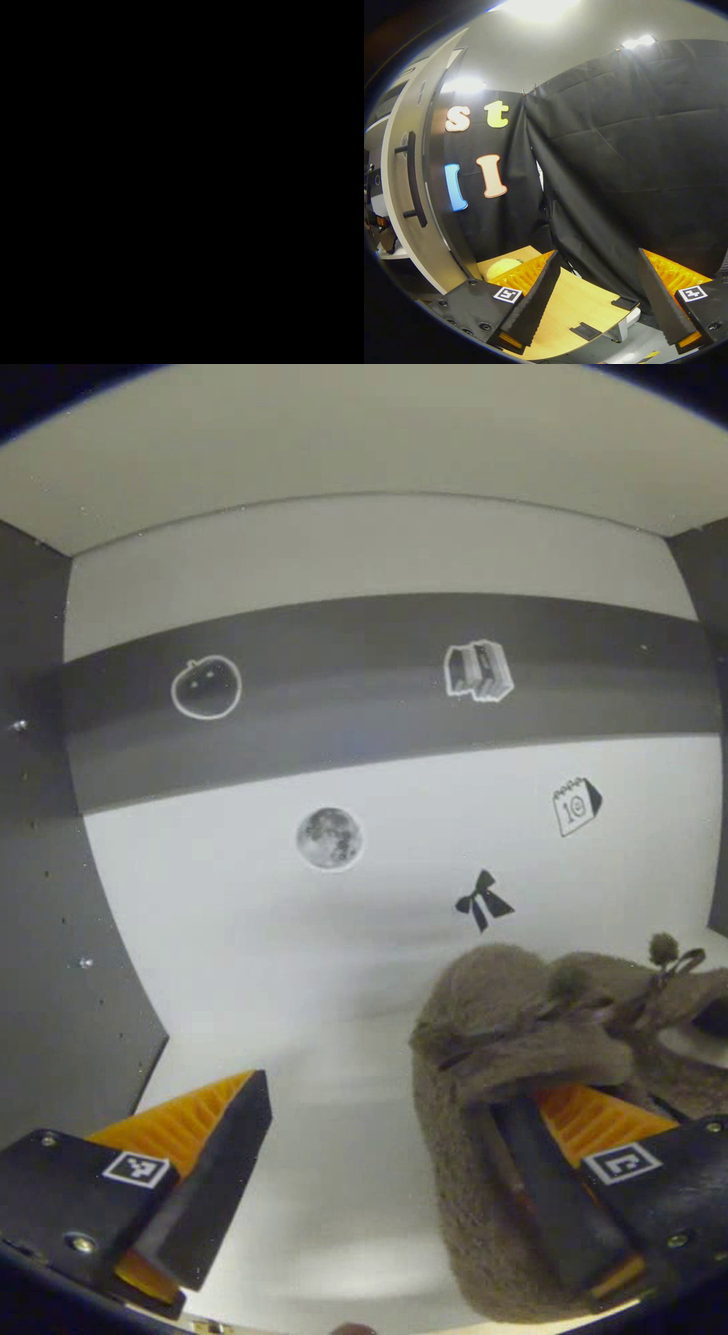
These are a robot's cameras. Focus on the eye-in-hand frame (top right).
The wooden table at x=572, y=303 — depth? No need to be exact.
Answer:
16 inches.
The yellowish ball at x=502, y=266 — depth? No need to be exact.
Answer:
22 inches.
The point at x=531, y=178 — depth? No need to be exact.
Answer:
46 inches.
The point at x=617, y=196 — depth? No need to be exact.
Answer:
28 inches.
The point at x=519, y=86 — depth? No need to be exact.
Answer:
51 inches.
